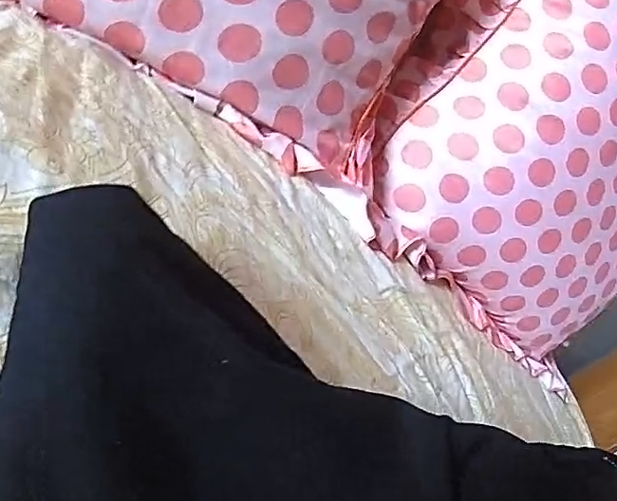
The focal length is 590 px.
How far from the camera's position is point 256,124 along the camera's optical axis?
0.438 m

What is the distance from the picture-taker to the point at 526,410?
57.5 centimetres

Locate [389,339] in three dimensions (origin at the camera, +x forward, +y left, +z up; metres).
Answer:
(0.396, -0.056, -0.058)

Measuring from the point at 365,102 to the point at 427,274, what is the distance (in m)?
0.169

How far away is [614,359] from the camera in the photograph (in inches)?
71.98

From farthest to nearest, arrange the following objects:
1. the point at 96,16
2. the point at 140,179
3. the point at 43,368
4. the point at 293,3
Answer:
1. the point at 293,3
2. the point at 96,16
3. the point at 140,179
4. the point at 43,368

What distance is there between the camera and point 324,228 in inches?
16.83

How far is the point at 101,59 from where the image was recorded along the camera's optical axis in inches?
13.93

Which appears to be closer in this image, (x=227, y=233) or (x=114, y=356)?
(x=114, y=356)

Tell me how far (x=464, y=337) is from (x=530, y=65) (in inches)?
10.45

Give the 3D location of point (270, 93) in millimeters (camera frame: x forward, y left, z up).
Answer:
(420, 23, 116)

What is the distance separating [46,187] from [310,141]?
26.3 centimetres

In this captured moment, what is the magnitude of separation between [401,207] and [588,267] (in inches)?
9.71

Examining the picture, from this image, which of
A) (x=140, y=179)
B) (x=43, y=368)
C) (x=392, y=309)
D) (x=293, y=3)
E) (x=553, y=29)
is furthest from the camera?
(x=553, y=29)

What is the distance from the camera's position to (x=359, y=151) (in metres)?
0.487

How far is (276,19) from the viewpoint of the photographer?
39.0 centimetres

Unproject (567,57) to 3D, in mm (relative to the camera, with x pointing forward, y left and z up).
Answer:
(499, -253, 192)

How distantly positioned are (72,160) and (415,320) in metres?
0.292

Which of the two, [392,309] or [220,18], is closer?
[220,18]

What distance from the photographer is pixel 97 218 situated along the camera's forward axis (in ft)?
0.642

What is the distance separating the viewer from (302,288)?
1.122 ft

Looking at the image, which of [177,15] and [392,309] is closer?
[177,15]

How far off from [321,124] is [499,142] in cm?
18.1
